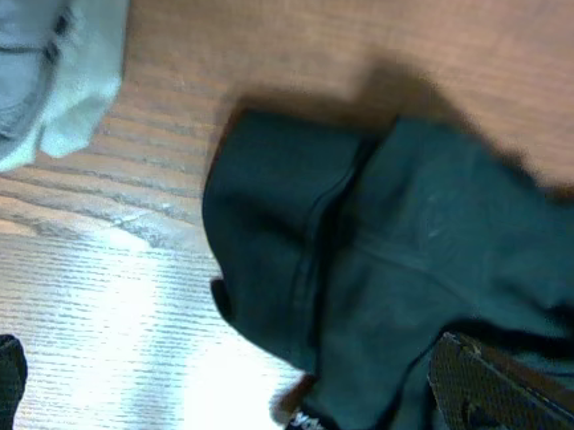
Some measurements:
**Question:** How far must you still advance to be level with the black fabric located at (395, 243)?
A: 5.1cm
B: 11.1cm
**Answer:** B

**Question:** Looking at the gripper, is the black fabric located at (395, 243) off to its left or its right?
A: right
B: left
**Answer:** A

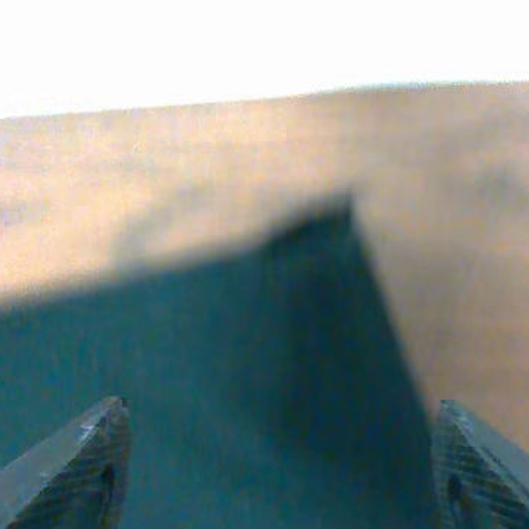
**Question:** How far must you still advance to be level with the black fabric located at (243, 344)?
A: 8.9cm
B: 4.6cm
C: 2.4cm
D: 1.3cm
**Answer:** A

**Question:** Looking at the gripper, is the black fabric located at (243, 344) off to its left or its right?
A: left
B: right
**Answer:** A

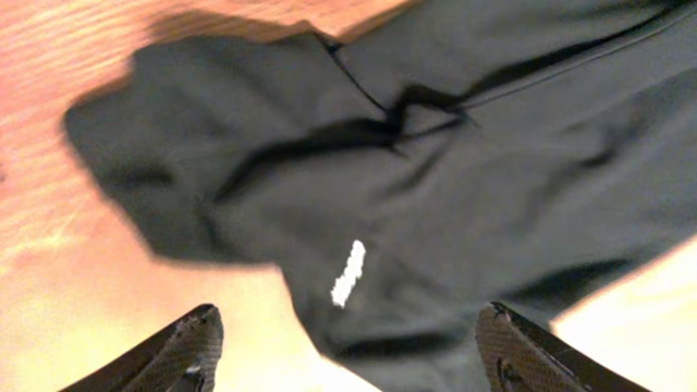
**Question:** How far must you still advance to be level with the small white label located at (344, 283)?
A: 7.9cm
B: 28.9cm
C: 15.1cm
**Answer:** C

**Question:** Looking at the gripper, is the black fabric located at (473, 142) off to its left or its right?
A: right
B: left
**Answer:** A

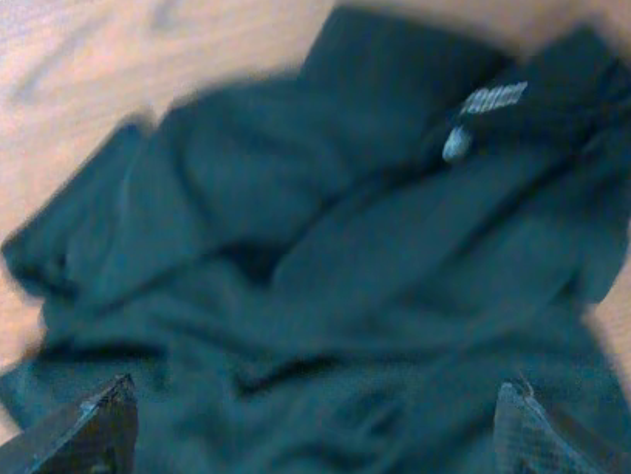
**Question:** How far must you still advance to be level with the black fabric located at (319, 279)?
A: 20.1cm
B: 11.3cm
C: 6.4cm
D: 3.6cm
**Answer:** A

